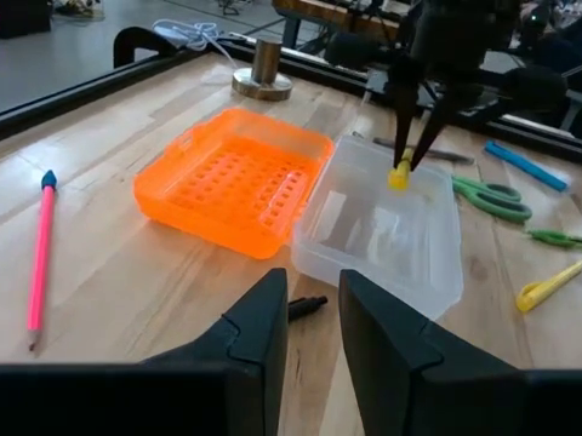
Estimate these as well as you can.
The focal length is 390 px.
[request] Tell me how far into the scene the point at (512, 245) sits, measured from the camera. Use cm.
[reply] 42.1 centimeters
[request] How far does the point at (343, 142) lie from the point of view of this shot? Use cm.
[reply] 44.2 centimeters
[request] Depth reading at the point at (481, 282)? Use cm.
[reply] 35.7 centimeters
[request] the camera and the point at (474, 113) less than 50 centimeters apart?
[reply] No
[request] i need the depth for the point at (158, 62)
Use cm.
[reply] 59.6 centimeters
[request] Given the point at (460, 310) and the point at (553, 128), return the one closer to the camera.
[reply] The point at (460, 310)
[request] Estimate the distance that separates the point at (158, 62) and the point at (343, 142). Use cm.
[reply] 34.1 centimeters
